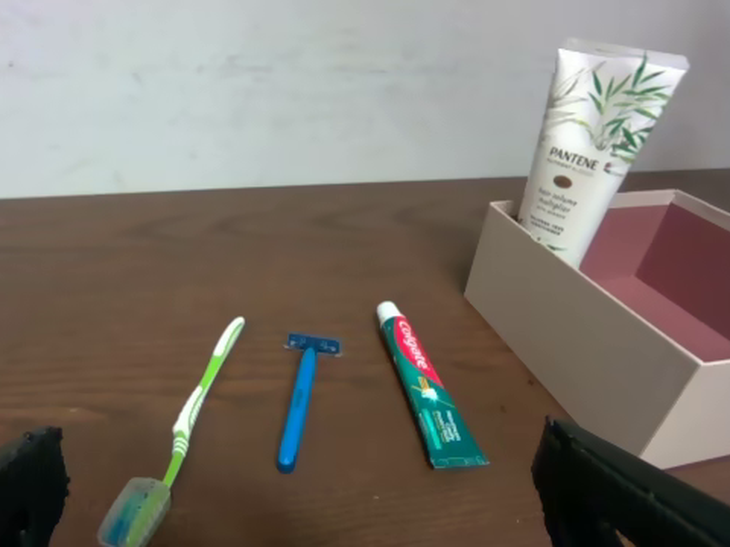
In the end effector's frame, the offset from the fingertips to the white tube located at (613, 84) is 19.3 cm right, 4.6 cm up and 24.3 cm forward.
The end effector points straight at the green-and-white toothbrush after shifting 7.5 cm left and 14.1 cm down.
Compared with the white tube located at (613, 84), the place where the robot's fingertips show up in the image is lower.
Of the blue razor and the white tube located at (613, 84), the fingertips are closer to the blue razor.
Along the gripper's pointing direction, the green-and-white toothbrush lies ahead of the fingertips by 9.9 cm.
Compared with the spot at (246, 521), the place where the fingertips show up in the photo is higher.
